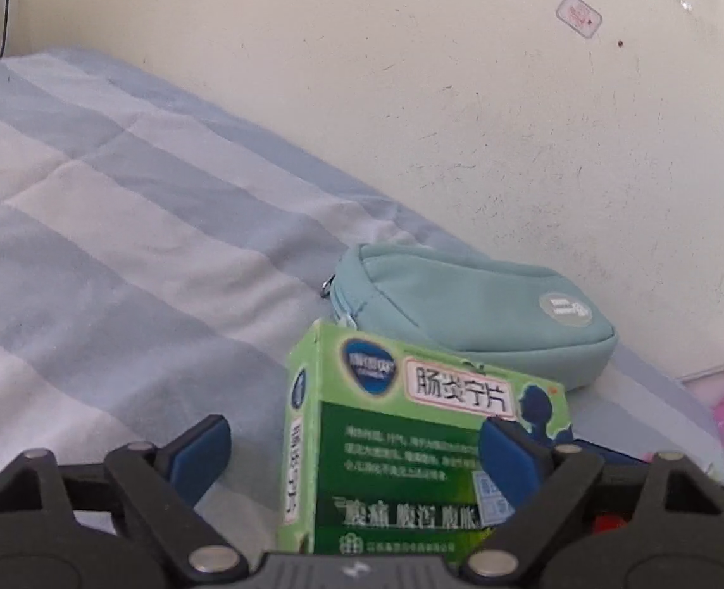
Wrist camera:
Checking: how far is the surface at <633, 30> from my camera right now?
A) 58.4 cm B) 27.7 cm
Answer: B
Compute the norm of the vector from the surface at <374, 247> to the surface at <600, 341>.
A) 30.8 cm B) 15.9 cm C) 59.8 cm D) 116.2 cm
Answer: B
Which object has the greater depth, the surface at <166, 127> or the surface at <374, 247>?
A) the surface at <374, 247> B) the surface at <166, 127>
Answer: B
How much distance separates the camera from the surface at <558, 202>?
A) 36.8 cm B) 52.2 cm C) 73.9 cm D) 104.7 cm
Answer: A
